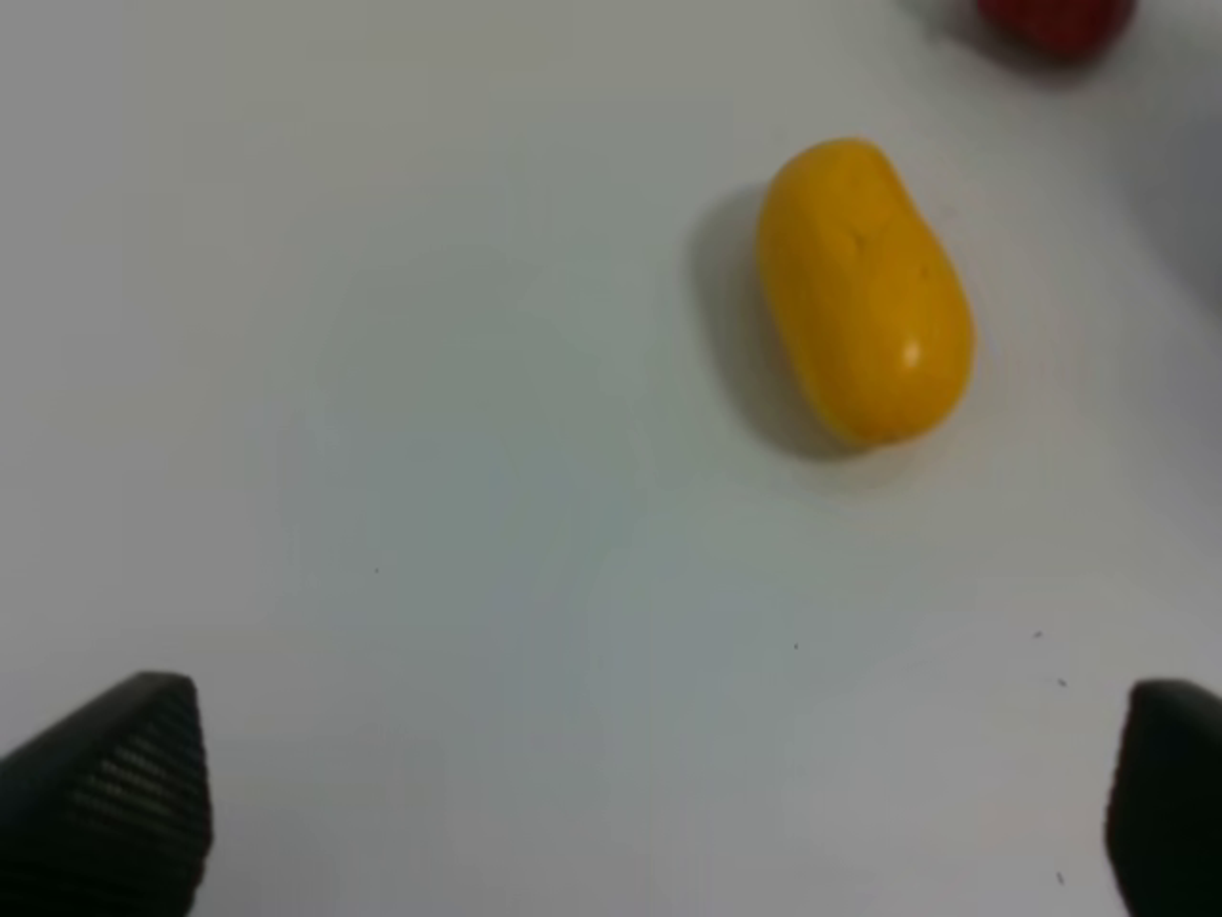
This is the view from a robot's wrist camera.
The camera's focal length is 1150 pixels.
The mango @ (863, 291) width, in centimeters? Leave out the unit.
6
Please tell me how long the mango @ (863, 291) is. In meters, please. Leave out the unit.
0.10
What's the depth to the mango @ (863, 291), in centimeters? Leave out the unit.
36
